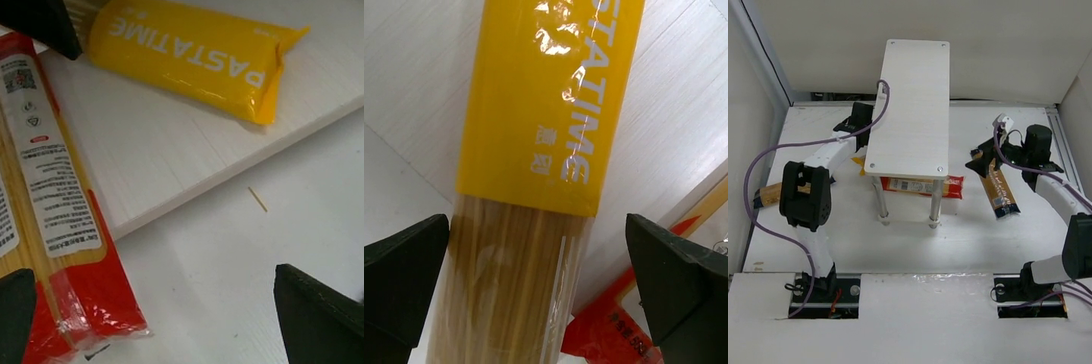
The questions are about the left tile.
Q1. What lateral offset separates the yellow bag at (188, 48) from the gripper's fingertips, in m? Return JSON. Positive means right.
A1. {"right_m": 0.021}

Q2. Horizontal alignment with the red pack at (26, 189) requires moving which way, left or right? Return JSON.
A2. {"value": "left"}

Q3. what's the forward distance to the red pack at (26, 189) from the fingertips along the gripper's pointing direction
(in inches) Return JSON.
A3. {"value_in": 4.4}

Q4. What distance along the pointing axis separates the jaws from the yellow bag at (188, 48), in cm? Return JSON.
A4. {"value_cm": 21.7}

